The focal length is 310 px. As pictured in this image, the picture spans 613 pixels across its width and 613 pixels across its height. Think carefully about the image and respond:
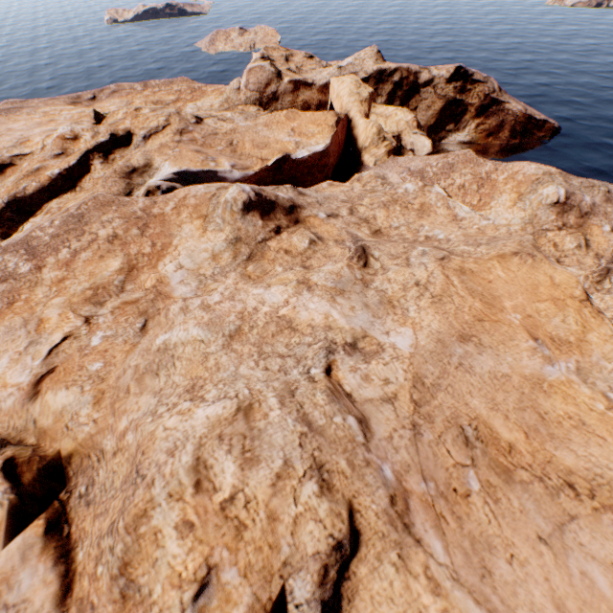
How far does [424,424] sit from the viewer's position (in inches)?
482

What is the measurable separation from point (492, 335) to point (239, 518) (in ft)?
42.2

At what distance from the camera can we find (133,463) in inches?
429

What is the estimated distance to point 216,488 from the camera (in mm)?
9680

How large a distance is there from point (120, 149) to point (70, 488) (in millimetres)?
33889

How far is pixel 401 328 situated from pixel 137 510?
1249 cm

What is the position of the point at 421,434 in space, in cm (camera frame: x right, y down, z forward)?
(449, 497, 1191)

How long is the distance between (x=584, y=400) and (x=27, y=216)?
4074 centimetres

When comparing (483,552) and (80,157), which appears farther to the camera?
(80,157)

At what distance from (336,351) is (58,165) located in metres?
33.5

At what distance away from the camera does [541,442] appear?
11.8 meters

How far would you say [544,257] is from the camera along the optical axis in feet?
54.2

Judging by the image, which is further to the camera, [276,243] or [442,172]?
[442,172]

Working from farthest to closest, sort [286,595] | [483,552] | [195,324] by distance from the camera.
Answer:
[195,324] → [483,552] → [286,595]

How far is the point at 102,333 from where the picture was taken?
16.6 meters

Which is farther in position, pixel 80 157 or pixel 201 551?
pixel 80 157

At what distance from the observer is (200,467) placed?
9.95 metres

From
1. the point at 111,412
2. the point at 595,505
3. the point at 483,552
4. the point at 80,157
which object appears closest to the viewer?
the point at 483,552

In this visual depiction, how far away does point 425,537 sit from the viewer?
945cm

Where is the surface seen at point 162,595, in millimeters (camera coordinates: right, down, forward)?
(-3950, 7913, 8398)

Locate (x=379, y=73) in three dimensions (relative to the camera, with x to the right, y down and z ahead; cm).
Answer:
(1142, -3636, 4778)

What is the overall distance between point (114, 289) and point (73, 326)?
2.92 meters

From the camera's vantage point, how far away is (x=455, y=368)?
44.9 ft
